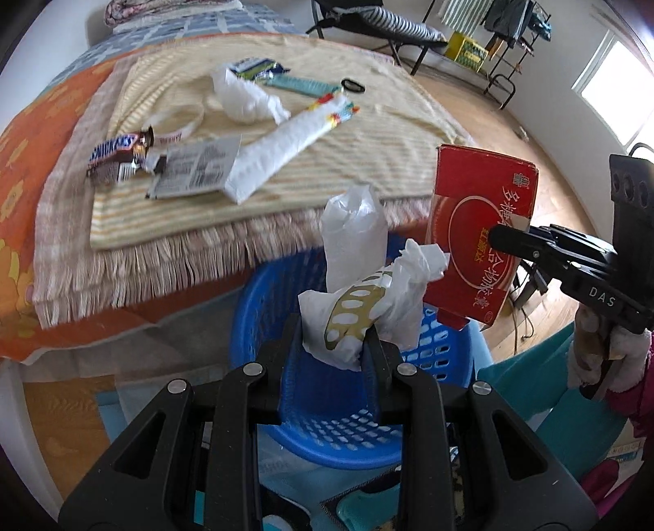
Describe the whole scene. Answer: Black grippers reach toward a blue basket beside a bed, with a crumpled white plastic bag held above it and a red box held by another gripper. Wrappers, packets and other small items lie on layered covers on the bed. A chair, a rack with clothes and a bright window are in the background.
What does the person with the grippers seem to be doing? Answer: Putting litter into a container
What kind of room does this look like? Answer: A bedroom
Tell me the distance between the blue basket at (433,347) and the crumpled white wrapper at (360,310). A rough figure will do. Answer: 24 centimeters
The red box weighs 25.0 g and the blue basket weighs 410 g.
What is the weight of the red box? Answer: 25.0 g
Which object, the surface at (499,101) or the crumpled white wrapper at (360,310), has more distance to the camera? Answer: the surface at (499,101)
